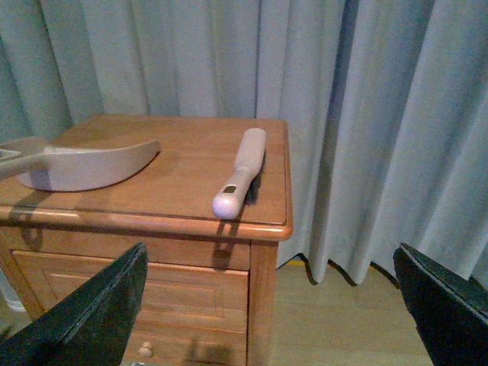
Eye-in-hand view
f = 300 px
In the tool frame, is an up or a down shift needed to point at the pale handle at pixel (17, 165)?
It's down in the gripper's frame.
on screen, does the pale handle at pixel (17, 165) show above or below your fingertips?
In the camera image, the pale handle at pixel (17, 165) is above the fingertips.
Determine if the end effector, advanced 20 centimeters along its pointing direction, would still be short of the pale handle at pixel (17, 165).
Yes
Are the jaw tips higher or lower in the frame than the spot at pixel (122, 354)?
The jaw tips are higher in the frame.
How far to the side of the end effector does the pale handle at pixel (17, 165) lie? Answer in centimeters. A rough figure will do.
About 28 centimeters to the left, I think.
